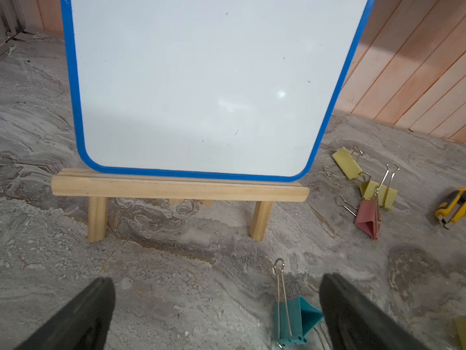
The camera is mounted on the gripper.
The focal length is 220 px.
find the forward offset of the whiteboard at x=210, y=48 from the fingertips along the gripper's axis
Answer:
4 inches
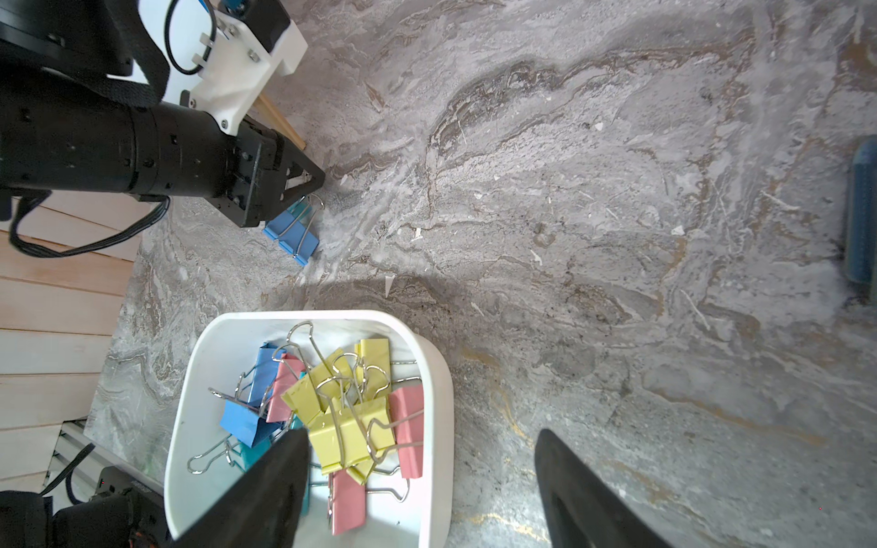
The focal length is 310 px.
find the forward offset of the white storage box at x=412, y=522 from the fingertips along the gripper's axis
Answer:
2 inches
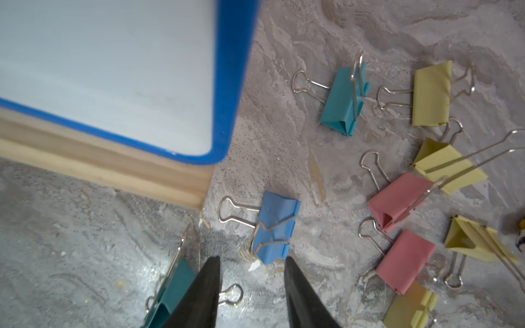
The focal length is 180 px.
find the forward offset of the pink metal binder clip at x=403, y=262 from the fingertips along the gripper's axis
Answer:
2 inches
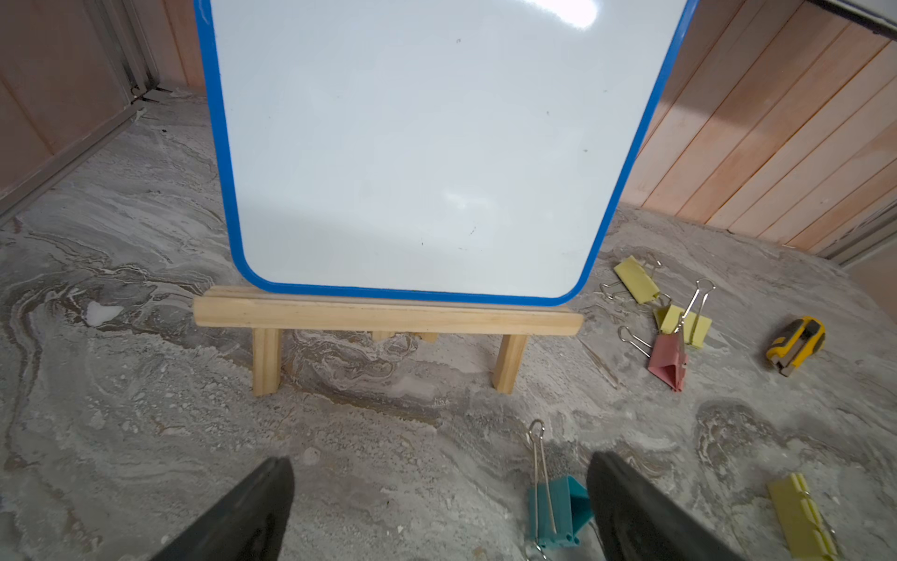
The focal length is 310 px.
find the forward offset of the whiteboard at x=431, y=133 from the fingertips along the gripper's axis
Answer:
4 inches
